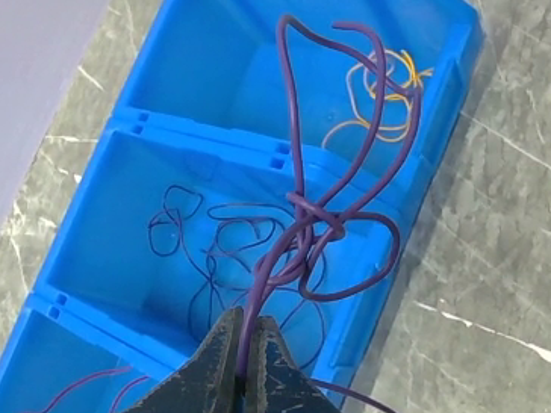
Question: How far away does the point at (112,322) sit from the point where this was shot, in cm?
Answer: 40.6 cm

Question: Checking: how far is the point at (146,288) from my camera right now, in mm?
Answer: 533 mm

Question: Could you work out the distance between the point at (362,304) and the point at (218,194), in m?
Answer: 0.196 m

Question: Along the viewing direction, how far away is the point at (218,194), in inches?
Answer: 21.1 in

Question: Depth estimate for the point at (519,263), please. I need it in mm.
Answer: 399 mm

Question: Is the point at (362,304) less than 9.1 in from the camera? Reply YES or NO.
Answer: NO

